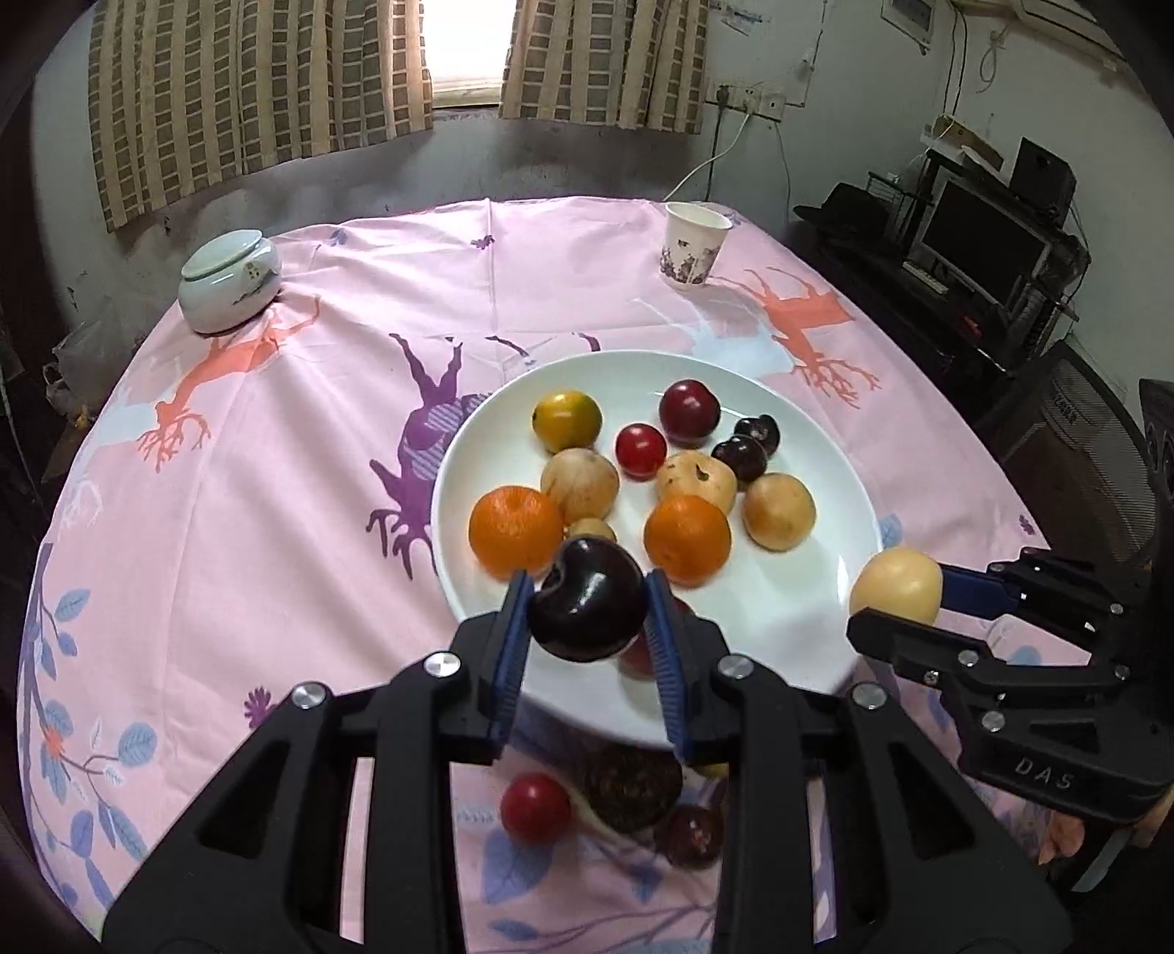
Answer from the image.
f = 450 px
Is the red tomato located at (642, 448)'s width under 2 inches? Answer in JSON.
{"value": true}
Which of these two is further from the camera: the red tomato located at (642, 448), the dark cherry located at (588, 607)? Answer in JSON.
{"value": "red tomato"}
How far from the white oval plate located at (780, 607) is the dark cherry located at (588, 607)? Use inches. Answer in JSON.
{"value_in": 6.5}
